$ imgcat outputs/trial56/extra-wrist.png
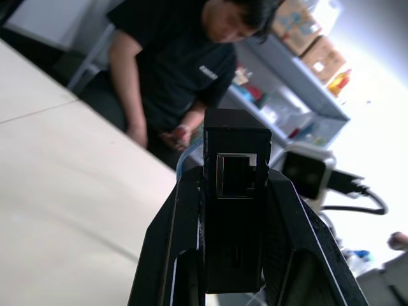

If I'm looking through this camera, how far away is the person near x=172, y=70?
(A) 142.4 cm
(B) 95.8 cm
B

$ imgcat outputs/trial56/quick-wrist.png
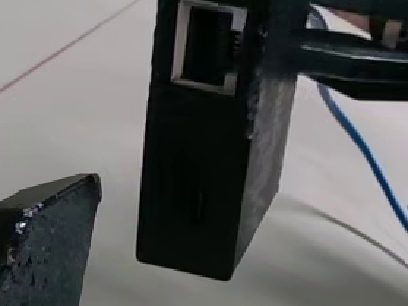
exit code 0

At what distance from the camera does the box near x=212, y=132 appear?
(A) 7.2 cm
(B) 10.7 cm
B

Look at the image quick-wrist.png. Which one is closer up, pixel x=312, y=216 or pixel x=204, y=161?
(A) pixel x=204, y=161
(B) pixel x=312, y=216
A

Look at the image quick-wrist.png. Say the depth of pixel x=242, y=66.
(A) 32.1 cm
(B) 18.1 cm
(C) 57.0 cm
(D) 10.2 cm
D

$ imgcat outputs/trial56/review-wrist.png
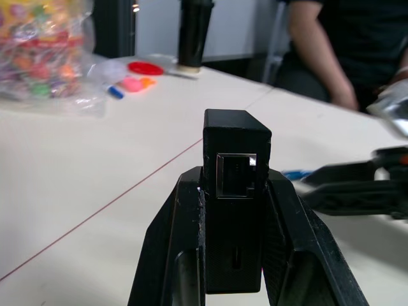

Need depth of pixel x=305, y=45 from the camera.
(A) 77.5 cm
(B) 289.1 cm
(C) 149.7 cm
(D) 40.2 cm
A

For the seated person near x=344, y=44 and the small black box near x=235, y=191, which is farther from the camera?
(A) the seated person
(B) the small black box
A

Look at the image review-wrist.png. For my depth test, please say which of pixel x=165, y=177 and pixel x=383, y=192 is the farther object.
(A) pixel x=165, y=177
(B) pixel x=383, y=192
A

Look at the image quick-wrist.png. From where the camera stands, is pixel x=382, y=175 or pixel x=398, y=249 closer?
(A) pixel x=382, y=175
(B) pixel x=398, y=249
B

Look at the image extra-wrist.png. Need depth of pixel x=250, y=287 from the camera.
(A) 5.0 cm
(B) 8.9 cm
B

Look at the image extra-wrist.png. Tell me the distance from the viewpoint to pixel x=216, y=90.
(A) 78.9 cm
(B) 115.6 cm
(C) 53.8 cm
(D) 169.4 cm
B

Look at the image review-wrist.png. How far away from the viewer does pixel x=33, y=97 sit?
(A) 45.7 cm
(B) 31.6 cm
B

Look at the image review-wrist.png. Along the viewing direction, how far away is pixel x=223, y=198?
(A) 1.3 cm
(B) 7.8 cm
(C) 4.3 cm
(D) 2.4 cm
B

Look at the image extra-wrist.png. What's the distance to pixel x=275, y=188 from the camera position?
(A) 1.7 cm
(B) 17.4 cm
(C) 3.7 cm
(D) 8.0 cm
D

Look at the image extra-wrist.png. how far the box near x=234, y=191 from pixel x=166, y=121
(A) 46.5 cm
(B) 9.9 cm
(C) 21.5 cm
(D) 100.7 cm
D

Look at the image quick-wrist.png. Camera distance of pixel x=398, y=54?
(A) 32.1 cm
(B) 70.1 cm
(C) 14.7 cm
C

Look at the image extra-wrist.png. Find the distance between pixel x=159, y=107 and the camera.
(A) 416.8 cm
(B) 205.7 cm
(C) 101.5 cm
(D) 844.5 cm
C

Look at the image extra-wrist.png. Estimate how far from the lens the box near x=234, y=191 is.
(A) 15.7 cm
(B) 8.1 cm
B

